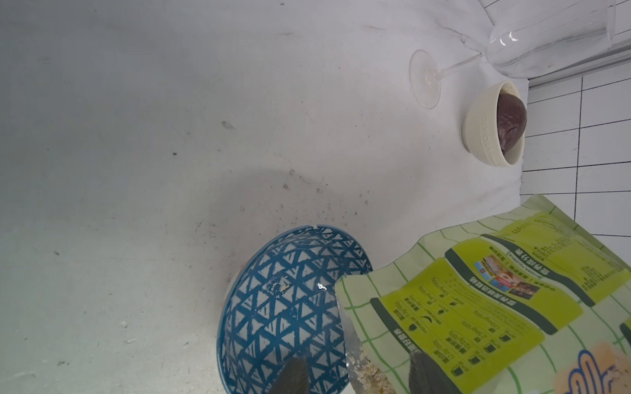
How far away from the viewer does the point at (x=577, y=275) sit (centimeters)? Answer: 14.8 cm.
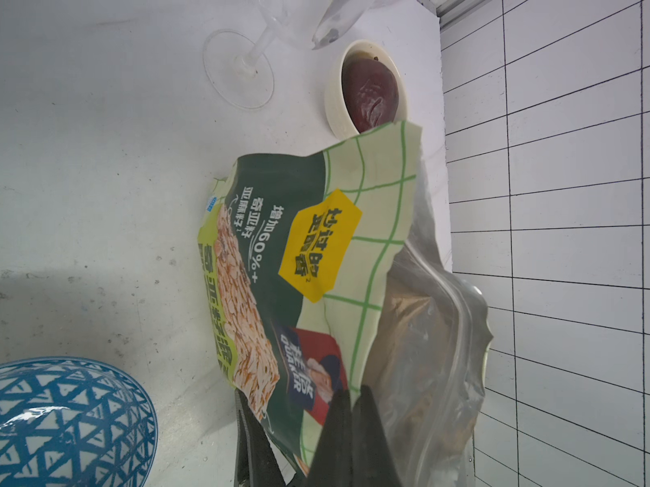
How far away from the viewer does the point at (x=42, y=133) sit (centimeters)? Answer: 19.0 cm.
